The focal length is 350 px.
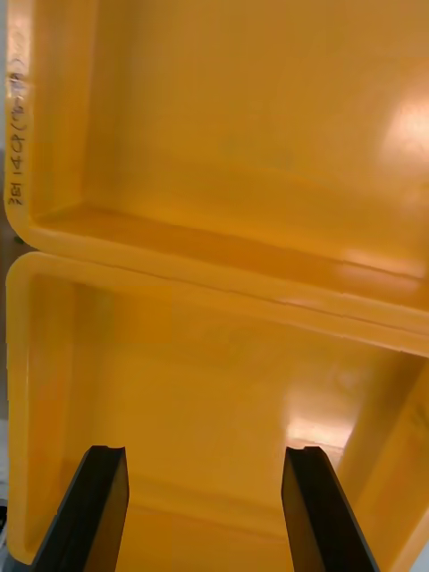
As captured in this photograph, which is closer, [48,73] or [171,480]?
[48,73]

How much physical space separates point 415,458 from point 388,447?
0.034 meters

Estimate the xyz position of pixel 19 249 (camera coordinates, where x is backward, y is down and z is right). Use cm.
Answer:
(-28.5, -2.9, -15.3)

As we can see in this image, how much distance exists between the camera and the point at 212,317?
0.974 feet

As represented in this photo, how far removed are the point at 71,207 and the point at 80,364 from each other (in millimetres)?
146

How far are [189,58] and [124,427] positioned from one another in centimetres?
31.8

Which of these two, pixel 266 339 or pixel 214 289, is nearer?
pixel 214 289

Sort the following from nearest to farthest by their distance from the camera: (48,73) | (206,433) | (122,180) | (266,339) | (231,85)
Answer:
(48,73), (231,85), (122,180), (266,339), (206,433)

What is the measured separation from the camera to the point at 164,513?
0.378 meters

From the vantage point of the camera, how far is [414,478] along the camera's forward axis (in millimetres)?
285

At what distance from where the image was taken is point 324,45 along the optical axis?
22.4 centimetres

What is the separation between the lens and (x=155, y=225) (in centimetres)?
26.4

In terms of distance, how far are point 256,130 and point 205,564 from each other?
1.338ft

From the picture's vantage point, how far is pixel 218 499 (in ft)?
1.205

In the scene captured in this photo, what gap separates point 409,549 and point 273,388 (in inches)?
6.47

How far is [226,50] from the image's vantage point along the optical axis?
23.0cm

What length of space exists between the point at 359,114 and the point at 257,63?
0.252 feet

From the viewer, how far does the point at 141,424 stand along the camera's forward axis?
1.120ft

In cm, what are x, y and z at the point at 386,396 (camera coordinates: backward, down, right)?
(-31.1, 9.8, 15.9)

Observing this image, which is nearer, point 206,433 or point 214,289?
point 214,289

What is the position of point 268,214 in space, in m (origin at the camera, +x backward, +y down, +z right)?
(-0.265, -0.053, 0.046)

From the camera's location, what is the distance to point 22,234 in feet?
0.707

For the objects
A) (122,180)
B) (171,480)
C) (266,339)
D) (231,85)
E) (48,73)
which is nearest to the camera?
(48,73)
